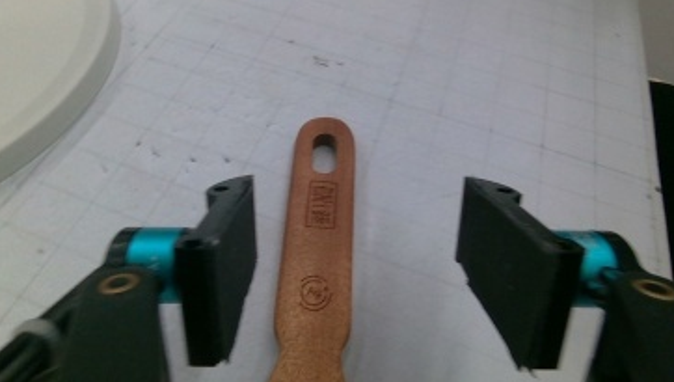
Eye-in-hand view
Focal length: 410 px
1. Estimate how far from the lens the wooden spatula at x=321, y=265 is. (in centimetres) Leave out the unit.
13.8
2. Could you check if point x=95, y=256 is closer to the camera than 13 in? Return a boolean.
True
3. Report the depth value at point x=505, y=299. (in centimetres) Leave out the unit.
7.9
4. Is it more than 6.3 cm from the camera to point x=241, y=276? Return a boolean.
True
